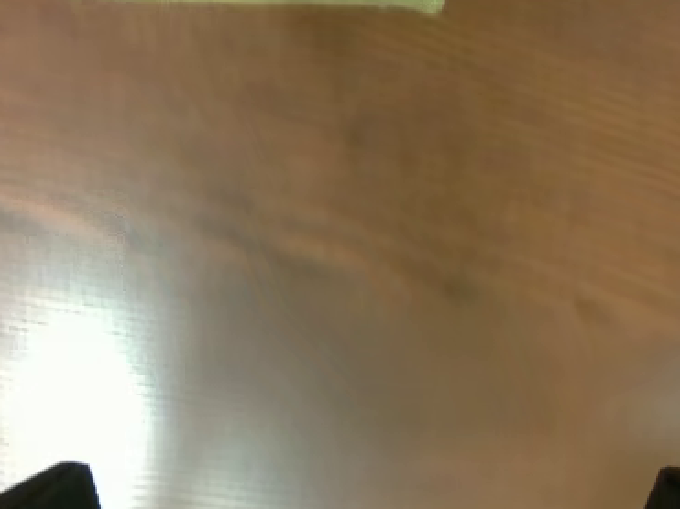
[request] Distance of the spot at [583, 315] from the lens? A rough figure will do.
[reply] 0.34 m
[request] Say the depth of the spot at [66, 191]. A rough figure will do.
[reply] 0.27 m
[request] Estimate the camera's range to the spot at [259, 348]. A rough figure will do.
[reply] 0.31 m
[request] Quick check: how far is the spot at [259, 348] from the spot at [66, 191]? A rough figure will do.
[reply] 0.12 m
